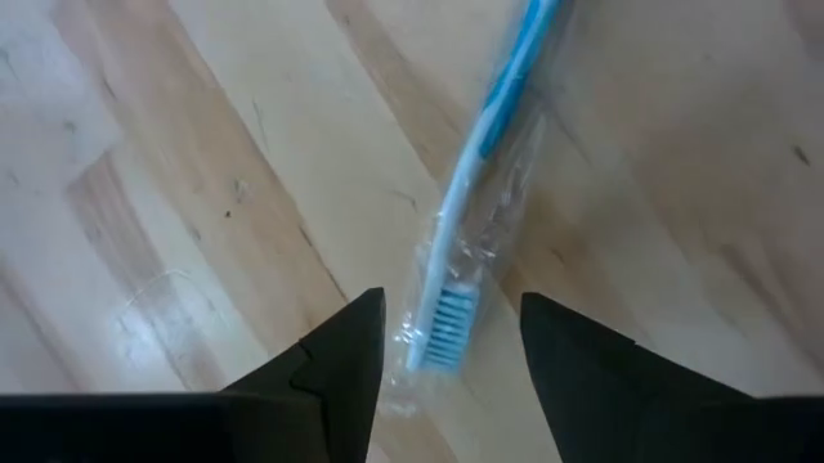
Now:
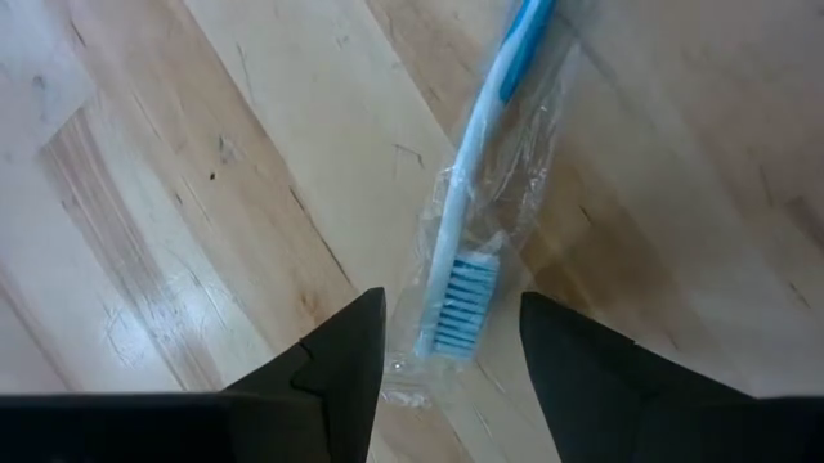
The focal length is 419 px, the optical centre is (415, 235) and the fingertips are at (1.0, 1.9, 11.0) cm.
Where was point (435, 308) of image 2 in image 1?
[425, 328]
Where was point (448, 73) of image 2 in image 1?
[437, 132]
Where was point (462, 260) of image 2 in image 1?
[449, 290]
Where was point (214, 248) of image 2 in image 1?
[228, 278]
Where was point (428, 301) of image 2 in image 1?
[419, 325]
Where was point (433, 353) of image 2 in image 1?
[423, 368]
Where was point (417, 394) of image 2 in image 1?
[410, 406]
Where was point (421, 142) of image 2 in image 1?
[414, 188]
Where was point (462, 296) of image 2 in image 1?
[448, 321]
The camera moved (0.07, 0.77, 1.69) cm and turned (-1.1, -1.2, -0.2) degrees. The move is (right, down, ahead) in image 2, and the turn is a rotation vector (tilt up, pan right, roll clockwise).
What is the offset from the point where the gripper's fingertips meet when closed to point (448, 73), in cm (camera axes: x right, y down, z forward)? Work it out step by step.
Match in image 1: (437, 132)
Lens distortion: small
Without the rotation = (437, 132) rotated by (1.1, 1.2, 0.2) degrees = (446, 123)
Shift in y = 123 - 73 = 50 px
Pixels from centre = 123 - 235 = -112 px
Depth = (focal length × move down - pixels from centre × move ahead) / shift = (419 × 0.77 - (-112) × 1.69) / 50 = (322.63 - (-189.28)) / 50 = 511.91 / 50 = 10.2 cm
Right of the camera = (x - centre x) × depth / focal length = (448 - 415) × 10.2 / 419 = 0.8 cm
Down from the camera = (y - centre y) × depth / focal length = (73 - 235) × 10.2 / 419 = -3.9 cm
Offset = (right, down, depth) - fingertips = (0.8, -3.9, 10.2) - (1.0, 1.9, 11.0) = (-0.2, -5.8, -0.8) cm
Between the fingers? no
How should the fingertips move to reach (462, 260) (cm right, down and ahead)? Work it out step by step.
Match in image 1: (449, 290)
Lens distortion: small
Without the rotation = (449, 290) rotated by (1.1, 1.2, 0.2) degrees = (458, 282)
Shift in y = 282 - 260 = 22 px
Pixels from centre = 282 - 235 = 47 px
Depth = (focal length × move down - pixels from centre × move ahead) / shift = (419 × 0.77 - 47 × 1.69) / 22 = (322.63 - 79.43) / 22 = 243.2 / 22 = 11.1 cm
Right of the camera = (x - centre x) × depth / focal length = (462 - 415) × 11.1 / 419 = 1.2 cm
Down from the camera = (y - centre y) × depth / focal length = (260 - 235) × 11.1 / 419 = 0.7 cm
Offset = (right, down, depth) - fingertips = (1.2, 0.7, 11.1) - (1.0, 1.9, 11.0) = (0.2, -1.2, 0.1) cm
Between the fingers? maybe
